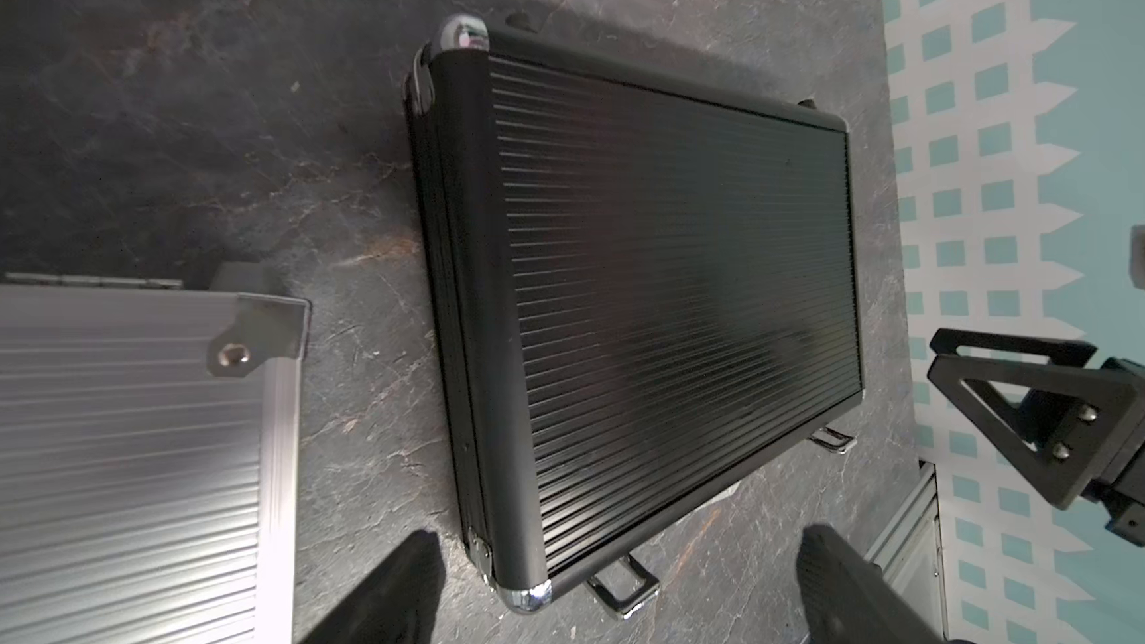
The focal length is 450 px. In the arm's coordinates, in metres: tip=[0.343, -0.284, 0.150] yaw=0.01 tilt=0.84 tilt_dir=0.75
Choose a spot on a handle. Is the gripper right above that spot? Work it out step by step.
Handle: pixel (622, 609)
Where the gripper would land: (426, 436)
Error right in the picture ≈ 0.059 m
Error up in the picture ≈ -0.063 m
Picture right, in the arm's axes = (cos(yaw), sin(yaw)) = (cos(0.01), sin(0.01)) = (1.000, 0.010)
Picture up, in the arm's axes = (-sin(yaw), cos(yaw)) = (-0.010, 1.000)
Move = error right × picture right + error up × picture up = 0.059 × (1.000, 0.010) + (-0.063) × (-0.010, 1.000) = (0.060, -0.062) m
Goal = tip + move = (0.343, -0.284) + (0.060, -0.062) = (0.403, -0.346) m
Length of the move = √(0.060² + (-0.062)²) = 0.086 m
Lined up (within 0.02 m)? 0.086 ≥ 0.02, so no
